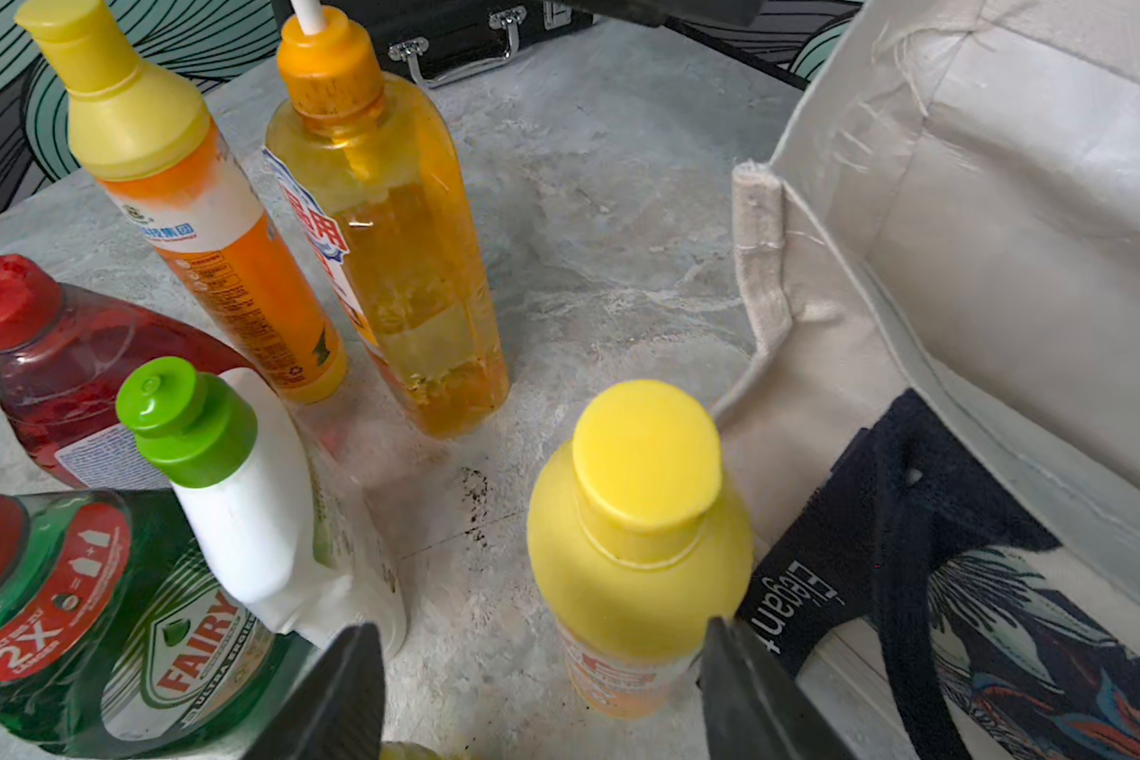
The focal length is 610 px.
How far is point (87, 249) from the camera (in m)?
0.49
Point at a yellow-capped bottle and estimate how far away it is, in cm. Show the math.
Location: (361, 146)
Endpoints: (286, 195), (443, 121)
Size in the image = sqrt((443 - 286)^2 + (195 - 121)^2) = 174 px
True size ≈ 6.8 cm
Depth = focal length * true size / size in the image = 610 * 6.8 / 174 = 23.8 cm
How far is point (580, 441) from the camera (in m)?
0.11
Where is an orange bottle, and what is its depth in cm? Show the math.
Location: (145, 134)
Endpoints: (139, 230), (230, 153)
Size in the image = sqrt((230 - 139)^2 + (230 - 153)^2) = 119 px
True size ≈ 5.0 cm
Depth = focal length * true size / size in the image = 610 * 5.0 / 119 = 25.6 cm
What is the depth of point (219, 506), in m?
0.19
